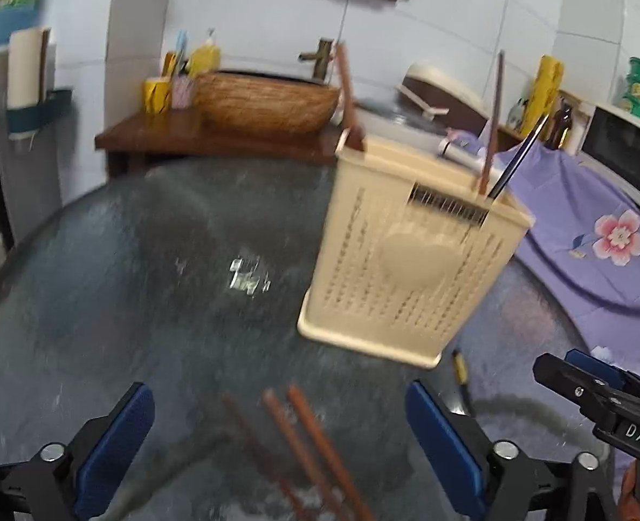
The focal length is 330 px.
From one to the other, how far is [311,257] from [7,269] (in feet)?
1.142

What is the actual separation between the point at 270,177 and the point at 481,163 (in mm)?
522

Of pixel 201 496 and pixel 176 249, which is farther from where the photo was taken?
pixel 176 249

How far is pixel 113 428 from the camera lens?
6.8 centimetres

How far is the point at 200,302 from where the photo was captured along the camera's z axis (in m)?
0.278

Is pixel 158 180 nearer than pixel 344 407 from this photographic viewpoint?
No

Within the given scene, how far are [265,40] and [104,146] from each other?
2.095 feet

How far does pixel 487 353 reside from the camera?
1.027ft

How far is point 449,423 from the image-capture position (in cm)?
8.1

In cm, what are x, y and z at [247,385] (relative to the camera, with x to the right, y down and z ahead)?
(-5.1, 9.0, 22.1)

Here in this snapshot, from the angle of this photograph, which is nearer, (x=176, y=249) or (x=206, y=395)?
(x=206, y=395)

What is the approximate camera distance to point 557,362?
15.4 cm

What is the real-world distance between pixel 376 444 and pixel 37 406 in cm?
24.5

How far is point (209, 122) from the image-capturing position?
761 mm

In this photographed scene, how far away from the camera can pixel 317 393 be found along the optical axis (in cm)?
23.1

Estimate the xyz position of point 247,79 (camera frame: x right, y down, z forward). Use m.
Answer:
(-0.146, -0.398, 0.633)

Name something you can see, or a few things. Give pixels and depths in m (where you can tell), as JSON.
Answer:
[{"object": "round glass table", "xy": [152, 272]}, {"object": "microwave", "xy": [632, 154]}, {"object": "purple floral cloth", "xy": [605, 251]}, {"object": "woven basket", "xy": [266, 100], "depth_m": 0.664}, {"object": "cream perforated utensil holder", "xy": [411, 262], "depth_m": 0.220}]

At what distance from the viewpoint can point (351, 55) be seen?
38.68 inches
